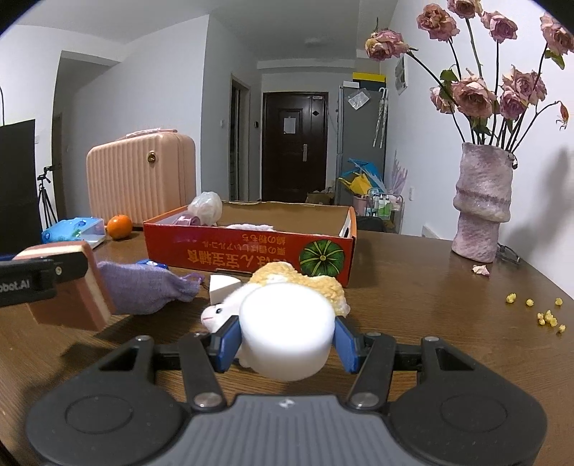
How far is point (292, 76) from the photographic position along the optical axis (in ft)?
12.912

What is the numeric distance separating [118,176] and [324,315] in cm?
64.6

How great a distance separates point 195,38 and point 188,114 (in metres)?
0.971

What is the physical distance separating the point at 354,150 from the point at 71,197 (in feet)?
13.674

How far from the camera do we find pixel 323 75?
384.4 centimetres

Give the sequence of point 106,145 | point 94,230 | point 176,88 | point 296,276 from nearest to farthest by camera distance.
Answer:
point 296,276, point 94,230, point 106,145, point 176,88

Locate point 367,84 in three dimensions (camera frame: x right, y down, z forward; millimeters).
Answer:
(912, -1996, 2486)

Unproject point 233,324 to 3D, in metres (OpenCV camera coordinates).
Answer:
(-0.026, 0.031, 0.122)

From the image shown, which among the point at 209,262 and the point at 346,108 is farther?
the point at 346,108

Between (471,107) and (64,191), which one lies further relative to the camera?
(64,191)

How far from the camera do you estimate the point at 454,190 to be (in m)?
0.990

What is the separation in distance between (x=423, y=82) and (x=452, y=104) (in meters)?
1.207

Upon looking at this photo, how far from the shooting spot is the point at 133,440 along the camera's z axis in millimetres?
37

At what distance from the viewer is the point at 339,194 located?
3.010 m

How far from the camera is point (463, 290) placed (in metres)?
0.340

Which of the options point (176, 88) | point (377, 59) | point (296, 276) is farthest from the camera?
point (176, 88)

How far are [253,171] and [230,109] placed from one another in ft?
4.462

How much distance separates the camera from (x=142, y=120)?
99.39 inches

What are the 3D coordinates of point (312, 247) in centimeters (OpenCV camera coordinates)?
(3.1, -1.4, 33.6)

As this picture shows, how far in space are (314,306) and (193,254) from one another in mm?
289

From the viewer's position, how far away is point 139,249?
47.2 cm

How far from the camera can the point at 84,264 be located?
0.491 feet

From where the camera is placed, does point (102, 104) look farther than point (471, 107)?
Yes
